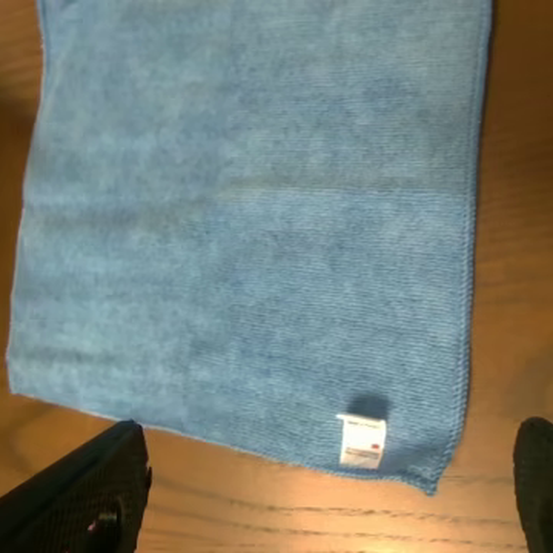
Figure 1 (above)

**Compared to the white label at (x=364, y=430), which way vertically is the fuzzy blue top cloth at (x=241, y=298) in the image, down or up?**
Up.

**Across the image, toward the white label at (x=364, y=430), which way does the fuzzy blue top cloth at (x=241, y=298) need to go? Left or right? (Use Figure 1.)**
Right.

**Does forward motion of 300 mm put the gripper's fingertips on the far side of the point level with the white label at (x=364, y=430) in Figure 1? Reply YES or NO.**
YES.

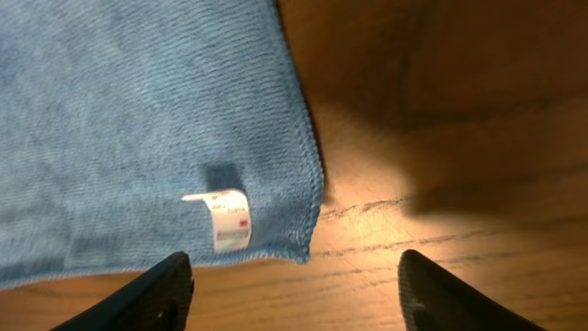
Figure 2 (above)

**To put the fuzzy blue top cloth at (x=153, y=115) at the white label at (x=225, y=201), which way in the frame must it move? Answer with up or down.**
Down.

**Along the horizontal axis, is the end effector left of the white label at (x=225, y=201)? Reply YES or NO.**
NO.

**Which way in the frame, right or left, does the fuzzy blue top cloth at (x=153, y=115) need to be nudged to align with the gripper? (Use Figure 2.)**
Right.

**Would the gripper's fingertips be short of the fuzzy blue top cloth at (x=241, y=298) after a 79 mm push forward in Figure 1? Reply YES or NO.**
YES.

